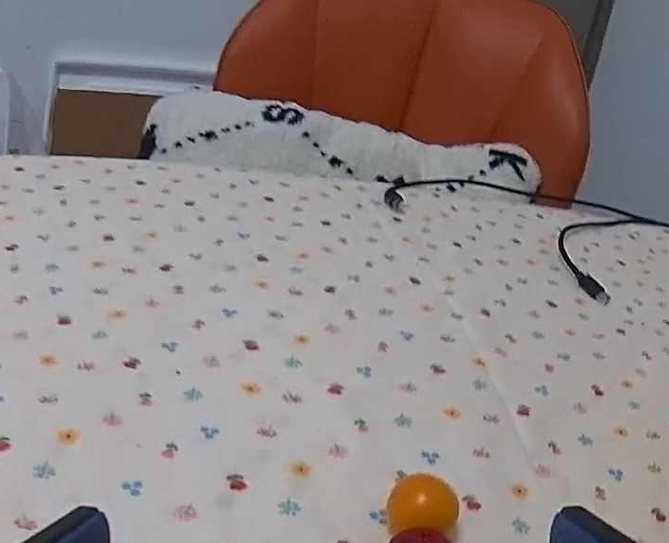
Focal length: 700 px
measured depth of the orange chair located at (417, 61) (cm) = 91
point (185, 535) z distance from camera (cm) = 22
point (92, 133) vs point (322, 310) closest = point (322, 310)
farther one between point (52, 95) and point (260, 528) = point (52, 95)
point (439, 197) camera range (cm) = 54
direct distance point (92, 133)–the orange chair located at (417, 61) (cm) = 95
